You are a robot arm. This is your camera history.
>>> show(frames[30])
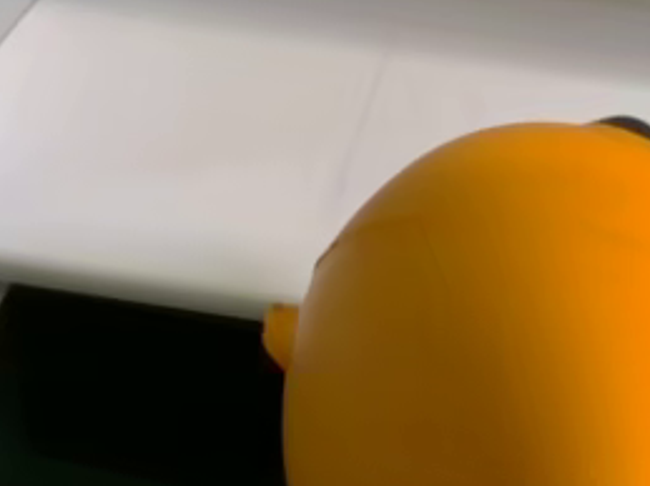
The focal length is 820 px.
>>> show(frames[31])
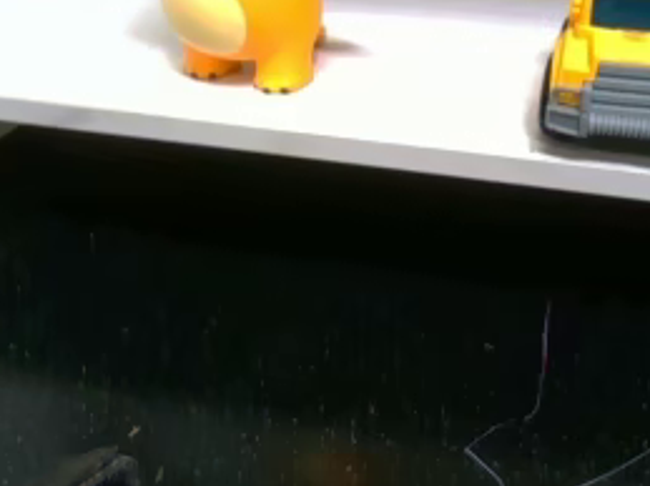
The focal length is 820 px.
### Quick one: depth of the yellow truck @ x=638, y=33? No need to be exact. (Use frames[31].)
Around 26 centimeters

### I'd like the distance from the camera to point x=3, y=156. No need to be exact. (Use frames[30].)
Around 33 centimeters

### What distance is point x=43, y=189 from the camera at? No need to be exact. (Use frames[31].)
Around 49 centimeters

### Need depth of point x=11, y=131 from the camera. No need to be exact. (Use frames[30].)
Around 34 centimeters

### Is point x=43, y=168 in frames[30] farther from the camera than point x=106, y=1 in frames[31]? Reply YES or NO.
NO

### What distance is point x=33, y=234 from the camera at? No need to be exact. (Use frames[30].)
Around 30 centimeters

